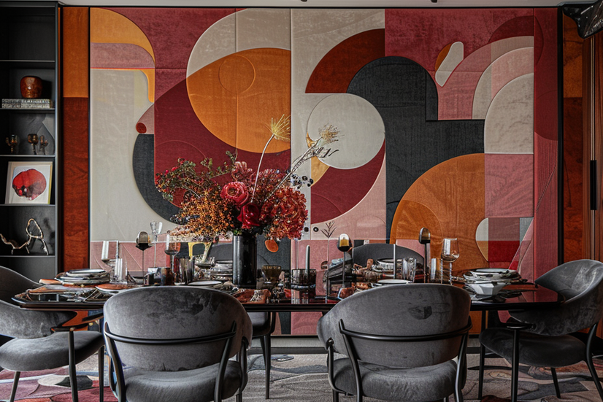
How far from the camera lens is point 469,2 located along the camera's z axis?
4.54 metres

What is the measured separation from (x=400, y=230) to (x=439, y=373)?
7.92 feet

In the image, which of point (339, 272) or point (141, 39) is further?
point (141, 39)

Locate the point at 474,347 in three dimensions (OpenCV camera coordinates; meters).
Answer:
(1.43, 1.21, 4.52)

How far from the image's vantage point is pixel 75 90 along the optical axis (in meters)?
4.58

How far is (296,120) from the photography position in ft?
15.3

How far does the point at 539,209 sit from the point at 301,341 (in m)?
2.29

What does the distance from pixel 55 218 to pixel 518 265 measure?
3.85m

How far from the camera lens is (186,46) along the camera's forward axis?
4.62 m

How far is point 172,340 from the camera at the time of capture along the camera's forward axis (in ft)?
6.82

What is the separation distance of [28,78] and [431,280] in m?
3.57

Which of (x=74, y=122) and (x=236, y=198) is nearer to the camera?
(x=236, y=198)

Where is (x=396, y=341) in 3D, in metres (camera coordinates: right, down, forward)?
(0.36, 0.54, 2.11)

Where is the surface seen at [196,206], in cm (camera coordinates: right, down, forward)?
(-52, 3, 272)

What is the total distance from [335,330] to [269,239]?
786mm

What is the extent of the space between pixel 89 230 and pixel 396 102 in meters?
2.78

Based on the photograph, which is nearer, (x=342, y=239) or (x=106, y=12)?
(x=342, y=239)

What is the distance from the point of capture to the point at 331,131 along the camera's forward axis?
463 cm

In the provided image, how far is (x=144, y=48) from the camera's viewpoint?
461 centimetres

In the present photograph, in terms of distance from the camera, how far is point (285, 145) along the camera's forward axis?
466 cm

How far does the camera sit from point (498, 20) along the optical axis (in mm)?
4644
